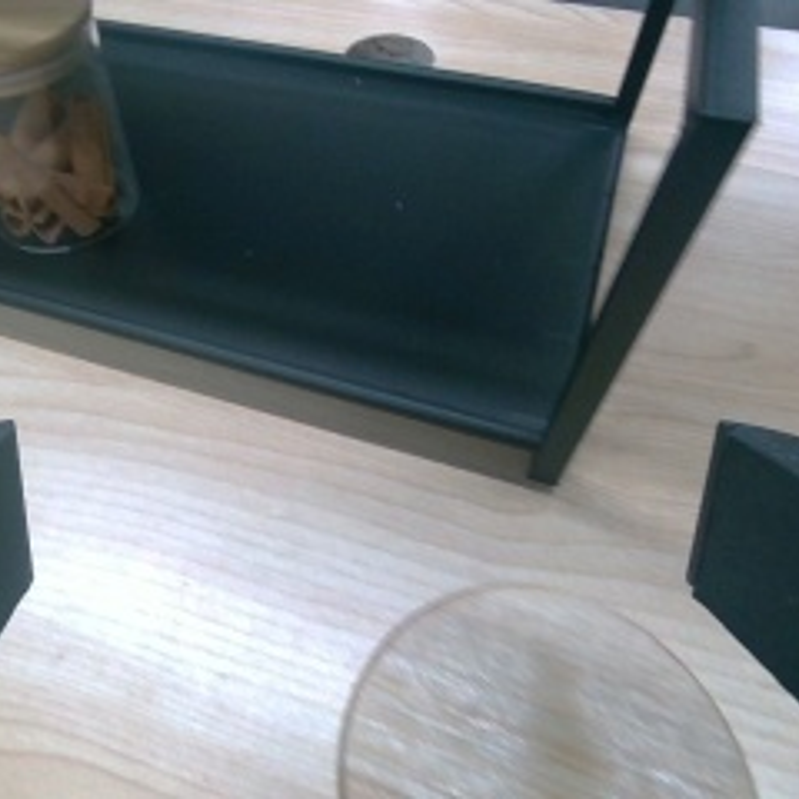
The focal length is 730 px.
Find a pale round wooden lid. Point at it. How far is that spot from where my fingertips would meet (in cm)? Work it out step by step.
Where the fingertips would meet: pixel (353, 441), depth ≈ 11.2 cm
Pale round wooden lid: pixel (544, 700), depth ≈ 12.2 cm
Forward = object depth − fingertip depth = 12.2 − 11.2 = 1.0 cm
Right of the fingertips ≈ 3.3 cm
Down from the fingertips ≈ 4.4 cm
Straight-line distance = √(forward² + right² + down²) = √(1.0² + 3.3² + 4.4²) = 5.6 cm
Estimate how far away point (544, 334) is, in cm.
26.1
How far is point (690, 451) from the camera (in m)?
0.244
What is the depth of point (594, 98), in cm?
32.7
